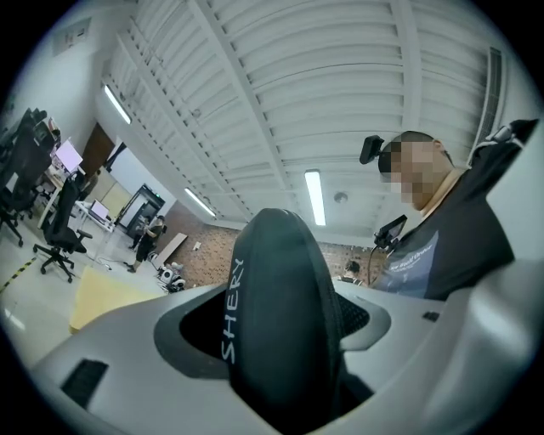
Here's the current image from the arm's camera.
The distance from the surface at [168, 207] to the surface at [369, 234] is 10.0 metres.
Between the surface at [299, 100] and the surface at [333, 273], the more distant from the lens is the surface at [333, 273].
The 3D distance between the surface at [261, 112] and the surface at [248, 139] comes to 0.5 metres.
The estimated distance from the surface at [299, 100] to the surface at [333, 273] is 2.7 metres.
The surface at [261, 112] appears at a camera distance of 1.3 metres.
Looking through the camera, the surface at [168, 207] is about 7.0 metres away.
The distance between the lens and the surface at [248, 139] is 1.8 metres.
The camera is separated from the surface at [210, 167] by 2.4 metres.
